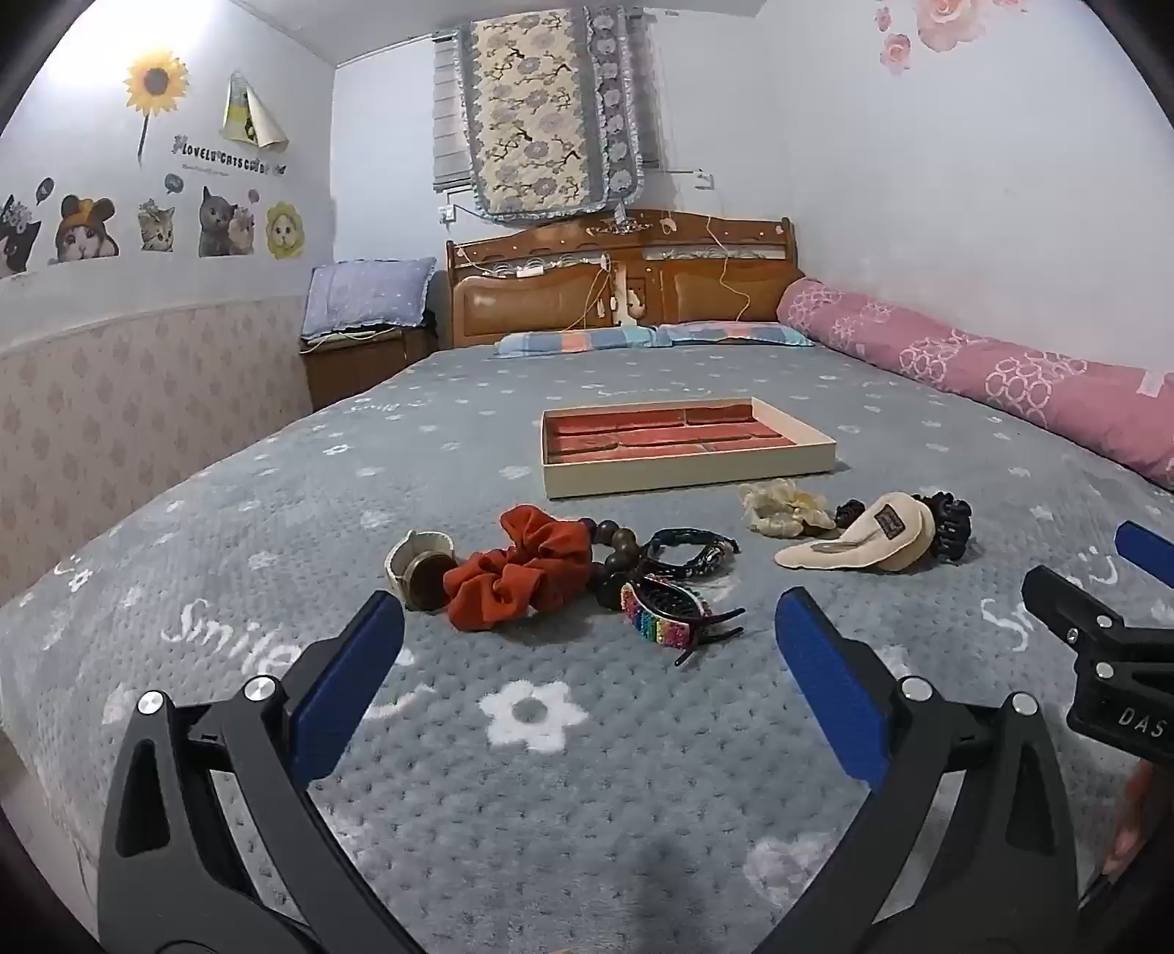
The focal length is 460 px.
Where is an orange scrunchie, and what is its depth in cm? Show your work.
Position in the image: (544, 571)
Opposite edges: (444, 584), (590, 542)
Apparent size = sqrt((590 - 444)**2 + (584 - 542)**2) = 152 px
Real size ~ 9.6 cm
Depth = focal length * real size / apparent size = 460 * 9.6 / 152 = 29.1 cm
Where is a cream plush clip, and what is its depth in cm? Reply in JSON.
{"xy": [890, 534], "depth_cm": 27.8}
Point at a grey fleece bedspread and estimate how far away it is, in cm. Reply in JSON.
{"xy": [536, 787], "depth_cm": 15.9}
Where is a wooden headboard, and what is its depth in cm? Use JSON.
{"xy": [650, 276], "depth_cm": 203.4}
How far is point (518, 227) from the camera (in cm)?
207.4
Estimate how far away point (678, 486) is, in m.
0.464
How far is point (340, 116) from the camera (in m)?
1.795
